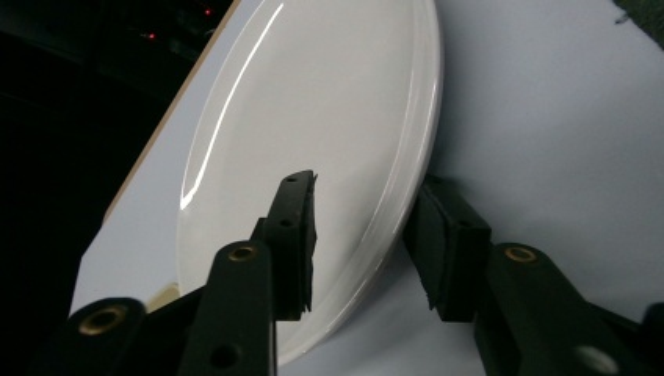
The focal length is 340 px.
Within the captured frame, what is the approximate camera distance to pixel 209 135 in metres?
0.247

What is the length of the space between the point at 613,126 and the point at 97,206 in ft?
5.173

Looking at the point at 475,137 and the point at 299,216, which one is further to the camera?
the point at 475,137

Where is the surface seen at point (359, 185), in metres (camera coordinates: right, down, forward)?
(0.011, -0.001, 0.128)

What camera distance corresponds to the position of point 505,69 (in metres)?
0.103

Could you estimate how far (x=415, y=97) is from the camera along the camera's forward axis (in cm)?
8.7

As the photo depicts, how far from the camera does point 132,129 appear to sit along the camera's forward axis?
1.383m

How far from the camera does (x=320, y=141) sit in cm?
16.5

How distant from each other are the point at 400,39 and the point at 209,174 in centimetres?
16.1

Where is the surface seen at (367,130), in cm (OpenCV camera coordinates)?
(1.5, -2.4, 14.2)

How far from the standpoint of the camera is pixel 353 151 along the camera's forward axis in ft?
0.477

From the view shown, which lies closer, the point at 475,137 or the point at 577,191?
the point at 577,191

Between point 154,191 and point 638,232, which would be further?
point 154,191

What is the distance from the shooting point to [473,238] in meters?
0.066

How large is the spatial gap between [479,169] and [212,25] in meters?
2.003

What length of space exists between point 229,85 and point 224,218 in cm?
9.7

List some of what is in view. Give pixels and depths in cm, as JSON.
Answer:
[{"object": "plate", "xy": [313, 101], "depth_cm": 17.7}]

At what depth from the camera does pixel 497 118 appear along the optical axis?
10.1 cm
